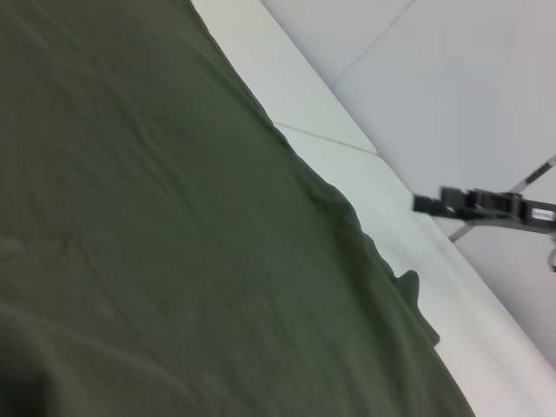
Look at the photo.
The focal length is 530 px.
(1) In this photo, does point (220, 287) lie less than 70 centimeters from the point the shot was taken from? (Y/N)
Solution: Y
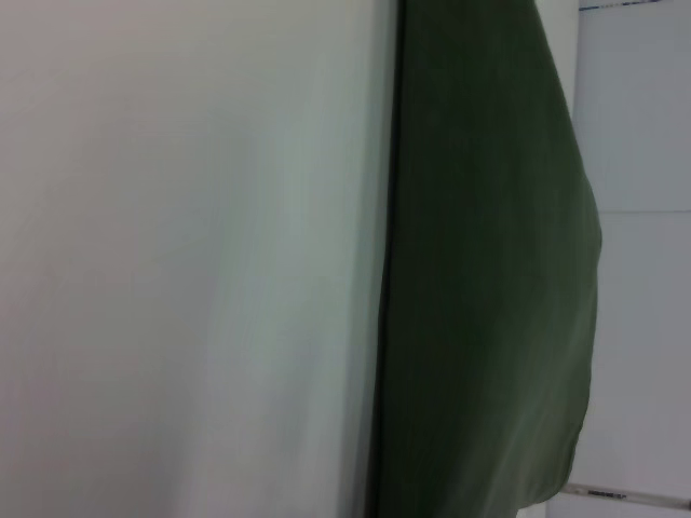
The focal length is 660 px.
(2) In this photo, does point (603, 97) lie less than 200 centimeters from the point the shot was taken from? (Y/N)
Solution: Y
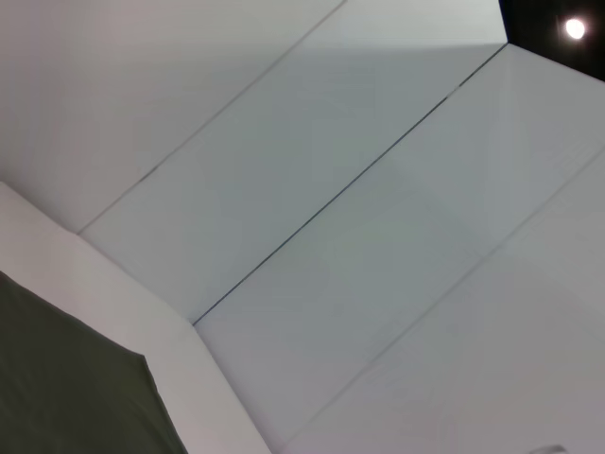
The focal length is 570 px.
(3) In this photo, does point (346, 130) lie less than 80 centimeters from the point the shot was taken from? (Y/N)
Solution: N
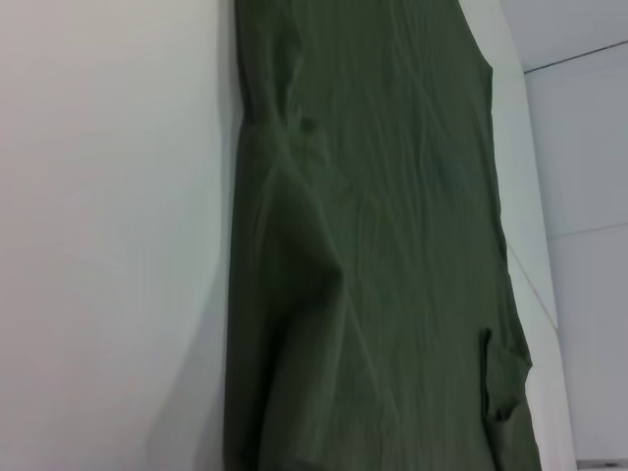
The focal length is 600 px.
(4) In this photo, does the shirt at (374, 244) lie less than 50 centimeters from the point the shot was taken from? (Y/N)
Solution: Y
